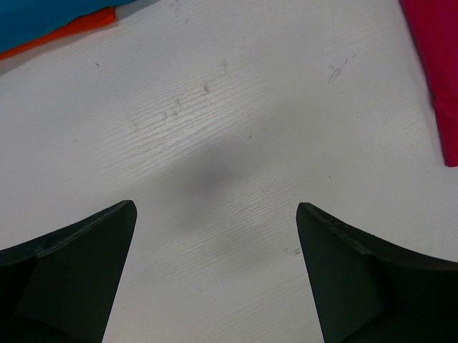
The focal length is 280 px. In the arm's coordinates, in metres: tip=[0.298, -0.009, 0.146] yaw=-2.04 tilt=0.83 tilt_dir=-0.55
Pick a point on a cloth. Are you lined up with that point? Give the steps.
Cloth: at (431, 18)
Going straight down, the gripper lands at: (208, 185)
Error right in the image ≈ 0.212 m
Error up in the image ≈ 0.163 m
Image right, in the arm's axes = (cos(yaw), sin(yaw)) = (cos(-2.04), sin(-2.04)) = (-0.452, -0.892)
Image up, in the arm's axes = (-sin(yaw), cos(yaw)) = (0.892, -0.452)
Move = error right * image right + error up * image up = 0.212 * (-0.452, -0.892) + 0.163 * (0.892, -0.452) = (0.050, -0.263) m
Goal = tip + move = (0.298, -0.009) + (0.050, -0.263) = (0.348, -0.272) m
Distance to move = sqrt(0.050^2 + (-0.263)^2) = 0.268 m
Lined up (within 0.02 m)? 0.268 >= 0.02, so no
